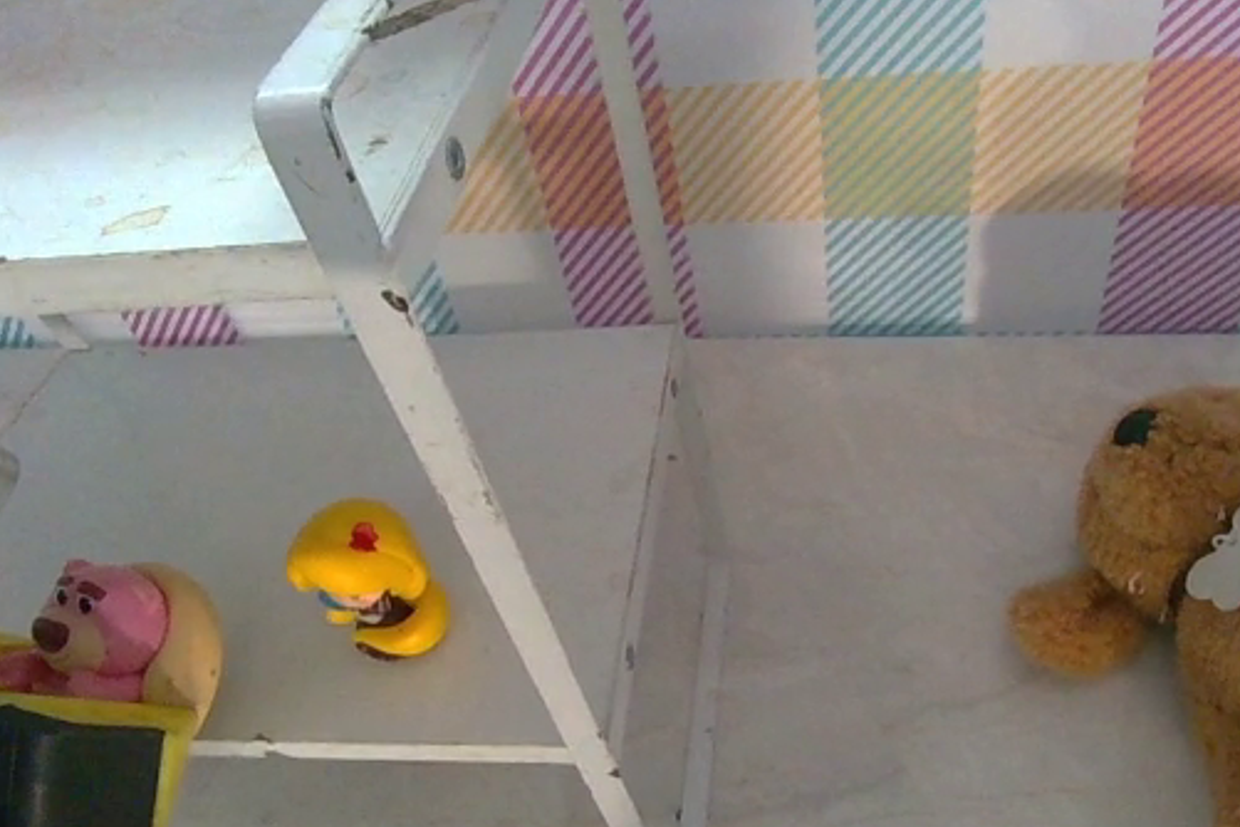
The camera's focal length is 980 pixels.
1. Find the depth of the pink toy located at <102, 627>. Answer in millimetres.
274 millimetres.
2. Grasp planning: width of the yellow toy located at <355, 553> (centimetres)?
5.4 centimetres.
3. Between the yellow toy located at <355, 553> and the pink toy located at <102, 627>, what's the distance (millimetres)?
74 millimetres.
